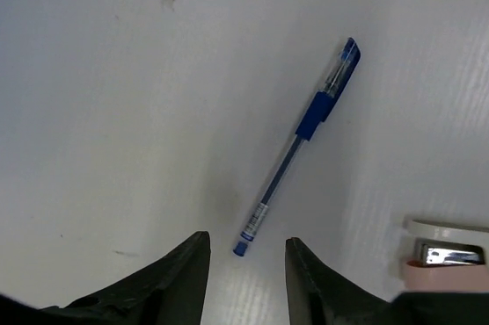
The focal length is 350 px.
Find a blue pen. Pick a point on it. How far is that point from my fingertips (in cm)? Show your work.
Where the fingertips would meet: pixel (245, 244), depth ≈ 14.9 cm
Blue pen: pixel (326, 97), depth ≈ 20.8 cm
Forward = object depth - fingertip depth = 20.8 - 14.9 = 5.9 cm
Right of the fingertips ≈ 4.7 cm
Down from the fingertips ≈ -8.2 cm
Total distance = sqrt(forward^2 + right^2 + down^2) = sqrt(5.9^2 + 4.7^2 + (-8.2)^2) = 11.1 cm
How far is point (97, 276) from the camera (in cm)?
23.4
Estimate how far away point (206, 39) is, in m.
0.217
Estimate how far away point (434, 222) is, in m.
0.211
